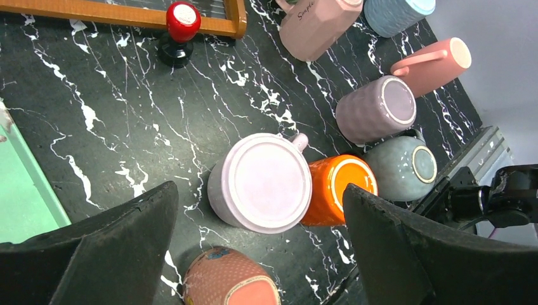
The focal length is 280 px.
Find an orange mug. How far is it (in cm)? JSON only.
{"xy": [339, 171], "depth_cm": 31.4}
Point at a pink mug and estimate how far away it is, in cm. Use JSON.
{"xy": [439, 61], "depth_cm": 46.1}
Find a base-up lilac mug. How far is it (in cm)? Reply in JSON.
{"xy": [260, 178], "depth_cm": 27.2}
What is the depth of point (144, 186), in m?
0.301
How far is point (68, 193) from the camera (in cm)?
26.9
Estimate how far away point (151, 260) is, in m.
0.115
